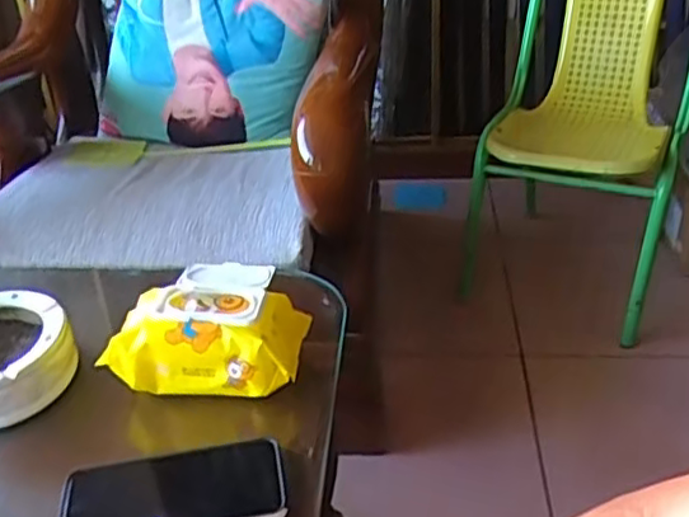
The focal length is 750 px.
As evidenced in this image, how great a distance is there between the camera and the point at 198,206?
1.136 m

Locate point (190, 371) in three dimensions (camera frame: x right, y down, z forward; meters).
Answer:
(-0.134, 0.098, 0.650)

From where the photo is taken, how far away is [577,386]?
4.398ft

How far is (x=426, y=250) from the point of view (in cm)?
151.9

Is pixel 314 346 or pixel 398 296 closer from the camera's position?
pixel 314 346

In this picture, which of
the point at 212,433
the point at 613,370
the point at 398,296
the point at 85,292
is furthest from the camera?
the point at 398,296

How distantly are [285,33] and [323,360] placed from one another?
2.537ft

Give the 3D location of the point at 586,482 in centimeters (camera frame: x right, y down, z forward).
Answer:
(46.1, 42.6, 142.7)

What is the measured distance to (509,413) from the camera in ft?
4.445

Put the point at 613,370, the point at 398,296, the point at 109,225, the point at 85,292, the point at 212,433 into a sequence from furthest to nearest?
1. the point at 398,296
2. the point at 613,370
3. the point at 109,225
4. the point at 85,292
5. the point at 212,433

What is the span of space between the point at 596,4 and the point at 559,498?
93.4 centimetres

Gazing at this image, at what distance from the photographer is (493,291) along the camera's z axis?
154.0cm

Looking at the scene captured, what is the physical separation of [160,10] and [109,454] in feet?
3.030

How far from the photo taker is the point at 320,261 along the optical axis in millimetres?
1119

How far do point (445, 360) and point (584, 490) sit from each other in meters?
0.394

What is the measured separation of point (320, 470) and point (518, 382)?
78.8cm

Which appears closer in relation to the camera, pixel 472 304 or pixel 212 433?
pixel 212 433

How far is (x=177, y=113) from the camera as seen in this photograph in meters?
1.366

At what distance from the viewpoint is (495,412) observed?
1.355 m

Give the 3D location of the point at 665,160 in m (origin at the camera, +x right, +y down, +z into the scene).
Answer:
(0.547, -0.167, 1.268)

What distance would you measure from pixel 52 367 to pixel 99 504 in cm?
15.5

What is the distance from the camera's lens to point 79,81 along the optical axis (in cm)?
161.2

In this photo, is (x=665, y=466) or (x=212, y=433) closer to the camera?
(x=212, y=433)
